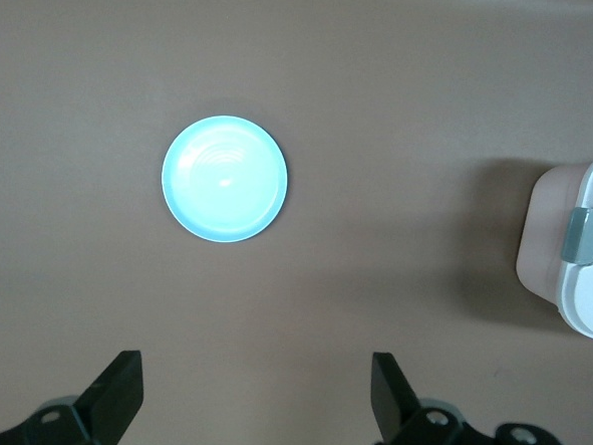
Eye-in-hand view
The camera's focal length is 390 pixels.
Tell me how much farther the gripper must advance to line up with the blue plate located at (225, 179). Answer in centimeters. About 43.1 cm along the axis.
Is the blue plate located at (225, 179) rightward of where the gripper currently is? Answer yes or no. No.
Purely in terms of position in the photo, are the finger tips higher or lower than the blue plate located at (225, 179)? In the photo, the finger tips appear lower than the blue plate located at (225, 179).
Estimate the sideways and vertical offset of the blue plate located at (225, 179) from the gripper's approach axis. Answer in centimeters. It's 7.4 cm left and 9.7 cm up in the gripper's frame.
